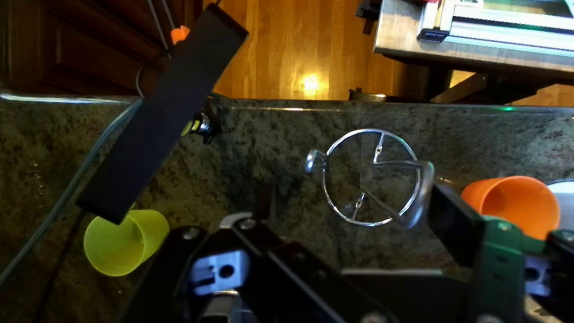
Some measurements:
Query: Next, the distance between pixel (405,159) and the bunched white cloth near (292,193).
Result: I can't tell, because I don't see any bunched white cloth.
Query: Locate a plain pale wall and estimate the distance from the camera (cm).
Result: I can't find the plain pale wall in this picture.
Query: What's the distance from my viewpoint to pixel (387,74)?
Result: 131.8cm
